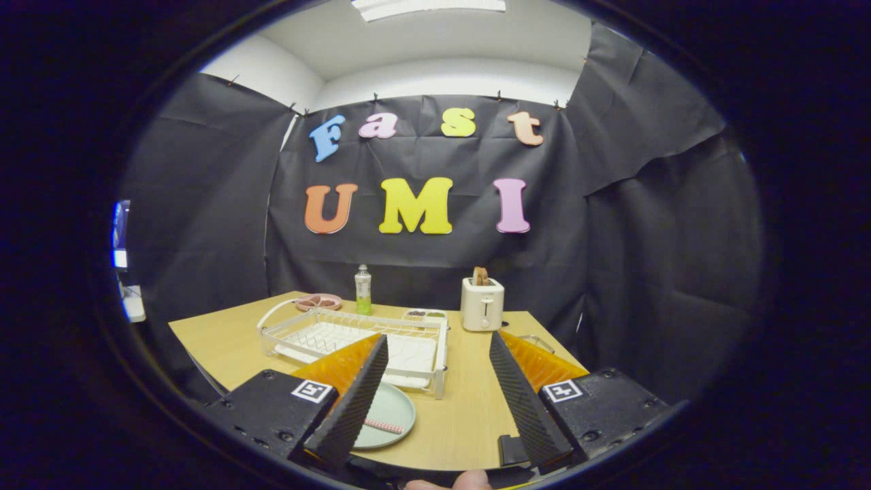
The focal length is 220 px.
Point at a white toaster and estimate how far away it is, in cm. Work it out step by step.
Location: (483, 304)
Edge pixels: (460, 304), (503, 305)
Apparent size = √((503 - 460)² + (305 - 304)²) = 43 px
Actual size ≈ 13.2 cm
Depth = focal length × actual size / apparent size = 220 × 13.2 / 43 = 67.5 cm
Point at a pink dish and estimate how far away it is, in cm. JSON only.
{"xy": [318, 301], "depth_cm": 79.0}
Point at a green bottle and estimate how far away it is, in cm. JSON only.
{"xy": [363, 289], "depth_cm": 74.9}
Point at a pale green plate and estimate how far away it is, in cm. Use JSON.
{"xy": [392, 408], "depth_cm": 24.4}
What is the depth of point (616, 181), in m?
0.655
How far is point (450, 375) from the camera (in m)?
0.385
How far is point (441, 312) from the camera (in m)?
0.836
